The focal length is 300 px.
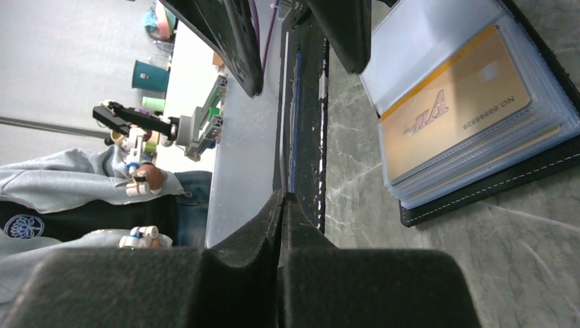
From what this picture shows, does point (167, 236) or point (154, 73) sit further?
point (154, 73)

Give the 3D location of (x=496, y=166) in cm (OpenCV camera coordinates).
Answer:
(9.5, 0.2, 13.9)

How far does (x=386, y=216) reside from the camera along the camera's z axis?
21.5 cm

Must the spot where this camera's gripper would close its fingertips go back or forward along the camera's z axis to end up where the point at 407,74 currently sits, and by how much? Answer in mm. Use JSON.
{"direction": "forward", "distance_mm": 46}

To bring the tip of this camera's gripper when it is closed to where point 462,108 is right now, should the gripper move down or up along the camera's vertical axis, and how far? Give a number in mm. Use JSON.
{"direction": "up", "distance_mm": 47}

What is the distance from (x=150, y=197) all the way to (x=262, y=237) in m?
1.020

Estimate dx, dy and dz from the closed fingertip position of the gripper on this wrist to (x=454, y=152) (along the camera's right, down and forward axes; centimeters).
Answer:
(8.6, -2.4, 0.0)

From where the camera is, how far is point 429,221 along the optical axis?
0.182 meters

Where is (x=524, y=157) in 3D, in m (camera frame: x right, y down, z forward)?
(0.102, -0.002, 0.131)

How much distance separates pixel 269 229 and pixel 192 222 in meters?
0.985

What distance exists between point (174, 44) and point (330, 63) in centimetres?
296.4

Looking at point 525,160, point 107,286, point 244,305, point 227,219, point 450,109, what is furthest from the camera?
point 227,219

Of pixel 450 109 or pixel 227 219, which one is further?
pixel 227 219

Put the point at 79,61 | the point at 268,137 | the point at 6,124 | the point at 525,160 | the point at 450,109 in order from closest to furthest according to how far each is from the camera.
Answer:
1. the point at 525,160
2. the point at 450,109
3. the point at 268,137
4. the point at 6,124
5. the point at 79,61

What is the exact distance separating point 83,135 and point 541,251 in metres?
2.969

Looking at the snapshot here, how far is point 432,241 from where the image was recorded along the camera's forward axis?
0.584 ft

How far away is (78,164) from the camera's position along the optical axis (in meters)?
1.034

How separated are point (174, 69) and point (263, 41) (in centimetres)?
238.6

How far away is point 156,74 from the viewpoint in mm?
2525

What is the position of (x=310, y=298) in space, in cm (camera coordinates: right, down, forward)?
(0.2, 1.4, 3.0)

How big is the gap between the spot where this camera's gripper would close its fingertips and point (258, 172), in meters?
0.324

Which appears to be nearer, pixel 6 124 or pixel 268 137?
pixel 268 137

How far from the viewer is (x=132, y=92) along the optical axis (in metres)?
2.586

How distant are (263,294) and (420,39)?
0.621 feet

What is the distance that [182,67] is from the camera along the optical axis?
2660 millimetres

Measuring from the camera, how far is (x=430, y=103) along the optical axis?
0.173m

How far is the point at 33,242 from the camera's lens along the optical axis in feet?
2.709
